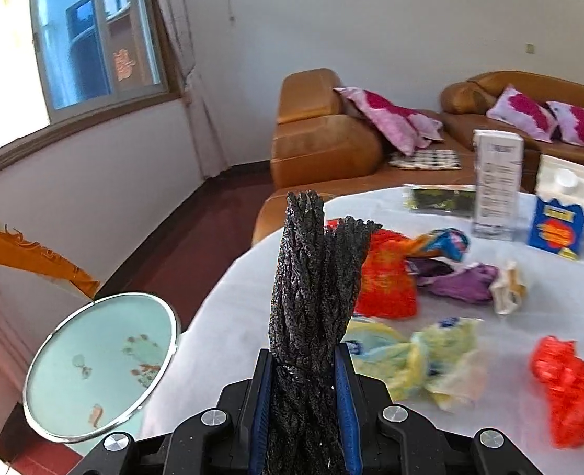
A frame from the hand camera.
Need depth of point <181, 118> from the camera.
About 2.30 m.

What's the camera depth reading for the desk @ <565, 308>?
0.22 m or so.

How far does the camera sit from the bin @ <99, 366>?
0.38 m.

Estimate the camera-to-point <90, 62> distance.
The depth is 1.41 m.

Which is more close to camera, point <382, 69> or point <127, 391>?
The closer one is point <127, 391>.

